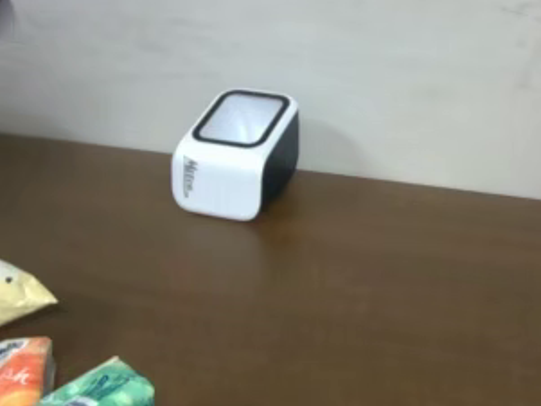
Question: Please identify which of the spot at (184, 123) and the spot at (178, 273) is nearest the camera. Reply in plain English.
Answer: Comparing how far the spot at (184, 123) and the spot at (178, 273) are from the camera, the nearer is the spot at (178, 273).

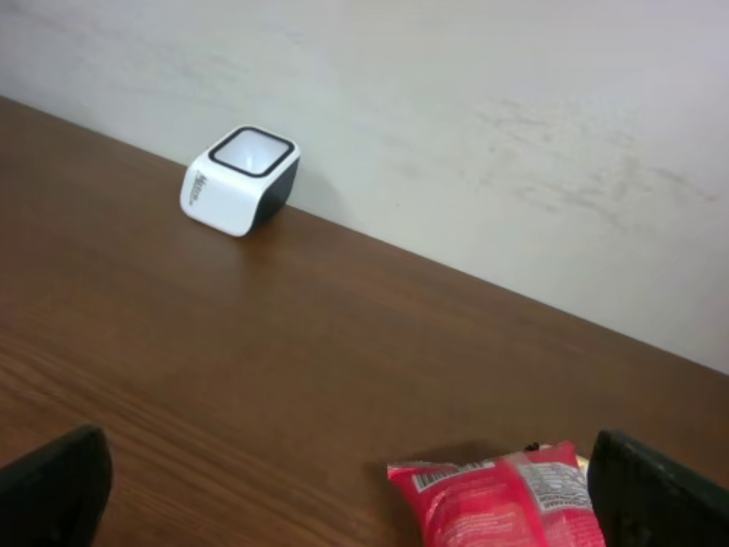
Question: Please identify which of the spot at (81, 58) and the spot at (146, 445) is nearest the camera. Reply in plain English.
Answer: Comparing how far the spot at (81, 58) and the spot at (146, 445) are from the camera, the nearer is the spot at (146, 445).

